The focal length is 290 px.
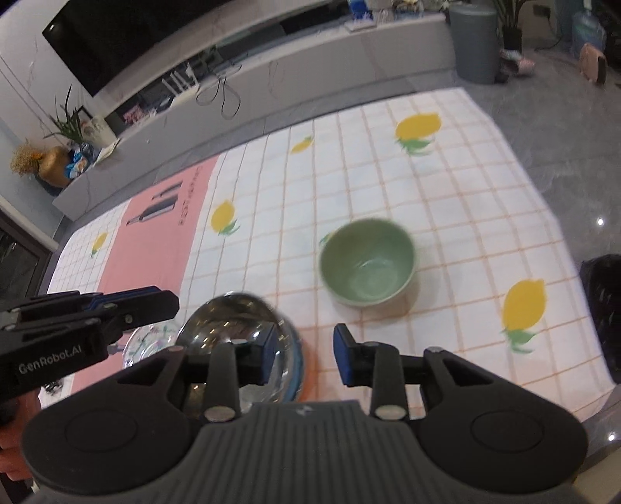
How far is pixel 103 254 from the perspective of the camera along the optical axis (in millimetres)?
595

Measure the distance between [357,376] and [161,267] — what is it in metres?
0.47

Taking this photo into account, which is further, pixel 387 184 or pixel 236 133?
pixel 236 133

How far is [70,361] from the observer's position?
0.08 m

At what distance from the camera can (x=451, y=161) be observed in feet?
1.19

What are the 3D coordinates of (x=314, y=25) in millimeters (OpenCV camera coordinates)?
(51, -1343, 1254)

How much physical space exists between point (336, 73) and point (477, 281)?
1.40 m

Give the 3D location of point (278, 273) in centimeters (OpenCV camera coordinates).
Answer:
(-3.5, 1.6, 37.0)

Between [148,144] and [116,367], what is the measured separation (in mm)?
1599

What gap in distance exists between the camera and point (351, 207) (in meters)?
0.38

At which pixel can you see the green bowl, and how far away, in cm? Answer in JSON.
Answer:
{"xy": [369, 268], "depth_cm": 31.6}

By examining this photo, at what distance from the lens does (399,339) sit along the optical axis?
10.81 inches

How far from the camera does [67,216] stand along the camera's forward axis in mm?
1977

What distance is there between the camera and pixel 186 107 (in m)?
1.36

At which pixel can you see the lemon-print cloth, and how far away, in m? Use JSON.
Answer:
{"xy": [446, 202], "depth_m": 0.334}

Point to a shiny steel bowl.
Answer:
(241, 330)

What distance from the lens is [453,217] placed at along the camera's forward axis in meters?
0.32

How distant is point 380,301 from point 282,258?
0.555 feet

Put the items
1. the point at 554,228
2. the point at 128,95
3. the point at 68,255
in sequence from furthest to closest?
the point at 128,95 → the point at 68,255 → the point at 554,228

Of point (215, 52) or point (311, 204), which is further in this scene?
point (215, 52)
